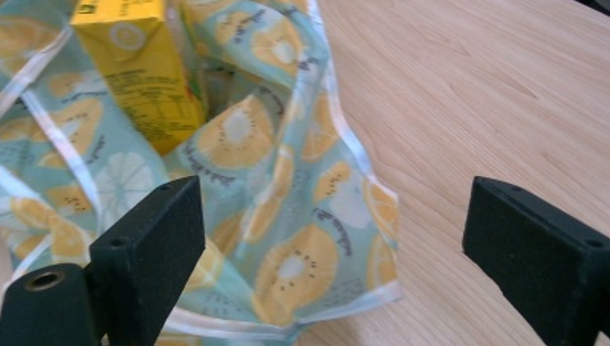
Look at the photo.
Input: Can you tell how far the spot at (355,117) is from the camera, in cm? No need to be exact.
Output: 26 cm from the camera.
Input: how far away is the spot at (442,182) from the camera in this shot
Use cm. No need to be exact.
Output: I'd say 23 cm.
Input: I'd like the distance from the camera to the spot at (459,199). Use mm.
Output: 227 mm from the camera.
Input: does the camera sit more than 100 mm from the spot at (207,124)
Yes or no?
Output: yes
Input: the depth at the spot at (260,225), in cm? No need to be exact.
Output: Roughly 17 cm from the viewpoint.
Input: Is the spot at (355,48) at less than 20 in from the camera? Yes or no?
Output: yes
